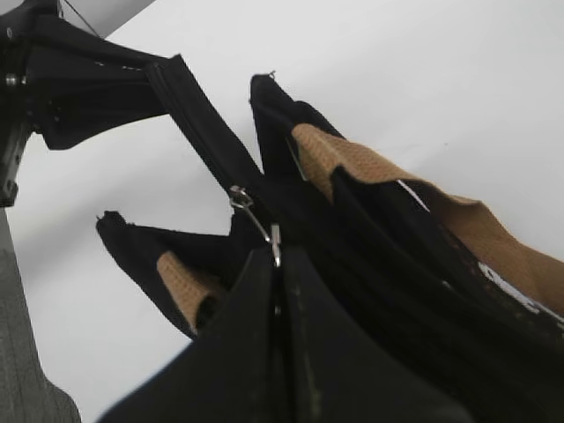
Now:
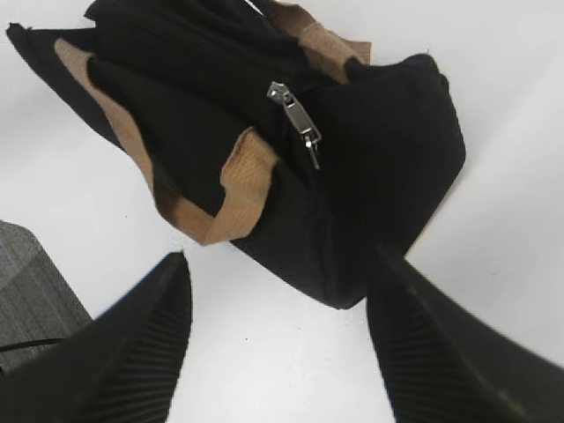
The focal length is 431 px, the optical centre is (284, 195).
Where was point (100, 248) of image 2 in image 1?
out of view
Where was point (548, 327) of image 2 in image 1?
out of view
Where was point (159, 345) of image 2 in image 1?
on the gripper
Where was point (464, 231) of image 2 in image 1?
out of view
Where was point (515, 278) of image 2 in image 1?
out of view
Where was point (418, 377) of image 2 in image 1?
on the gripper
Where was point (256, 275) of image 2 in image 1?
out of view
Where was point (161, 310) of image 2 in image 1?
on the gripper
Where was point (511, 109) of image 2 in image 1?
out of view
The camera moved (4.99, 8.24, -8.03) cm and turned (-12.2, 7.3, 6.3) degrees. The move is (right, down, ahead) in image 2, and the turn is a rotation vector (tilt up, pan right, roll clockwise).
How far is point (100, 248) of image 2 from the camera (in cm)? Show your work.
Same point in image 1: out of view, so can't triangulate
Depth by eye ≈ 42.3 cm
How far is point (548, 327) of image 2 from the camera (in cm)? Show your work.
Same point in image 1: out of view, so can't triangulate
Depth by eye ≈ 31.3 cm
